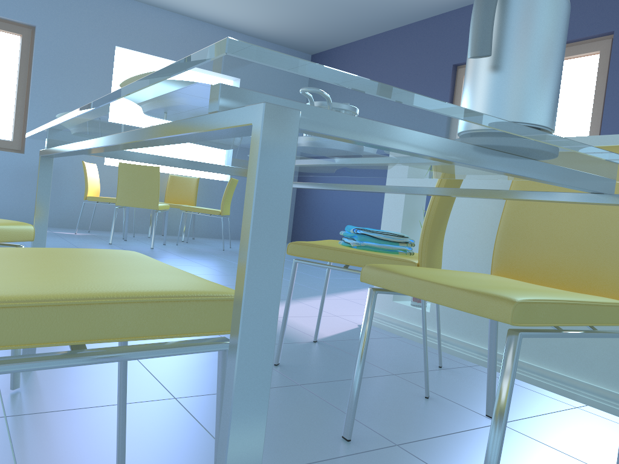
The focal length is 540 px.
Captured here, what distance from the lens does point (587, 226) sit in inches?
44.9

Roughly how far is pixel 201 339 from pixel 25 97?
5648 millimetres

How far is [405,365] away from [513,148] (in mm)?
1288

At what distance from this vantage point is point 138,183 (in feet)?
14.9

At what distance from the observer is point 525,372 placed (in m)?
1.75

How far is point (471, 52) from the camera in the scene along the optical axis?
627 millimetres

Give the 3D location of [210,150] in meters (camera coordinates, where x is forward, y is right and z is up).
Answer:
(1.09, -0.20, 0.17)

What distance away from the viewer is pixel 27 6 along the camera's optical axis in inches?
205

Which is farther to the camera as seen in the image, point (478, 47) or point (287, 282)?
point (287, 282)

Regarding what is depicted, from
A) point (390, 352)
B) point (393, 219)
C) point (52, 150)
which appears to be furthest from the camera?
point (393, 219)

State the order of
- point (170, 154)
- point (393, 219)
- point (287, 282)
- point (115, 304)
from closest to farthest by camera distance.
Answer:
point (115, 304) → point (170, 154) → point (393, 219) → point (287, 282)

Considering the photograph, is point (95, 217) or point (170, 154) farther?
point (95, 217)

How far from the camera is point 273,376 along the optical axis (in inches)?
59.9

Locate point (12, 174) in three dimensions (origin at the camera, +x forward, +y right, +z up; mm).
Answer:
(5276, -2924, 568)

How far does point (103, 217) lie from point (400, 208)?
436 cm

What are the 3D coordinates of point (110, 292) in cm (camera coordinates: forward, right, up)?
(51, -19, -6)

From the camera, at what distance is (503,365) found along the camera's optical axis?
2.76 feet

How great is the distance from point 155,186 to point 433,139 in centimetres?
424

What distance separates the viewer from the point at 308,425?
120 centimetres

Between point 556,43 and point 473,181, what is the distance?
4.57ft

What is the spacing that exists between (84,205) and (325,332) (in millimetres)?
4351

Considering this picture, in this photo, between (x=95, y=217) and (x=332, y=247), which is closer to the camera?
(x=332, y=247)

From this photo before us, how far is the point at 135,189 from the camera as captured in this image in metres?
4.56
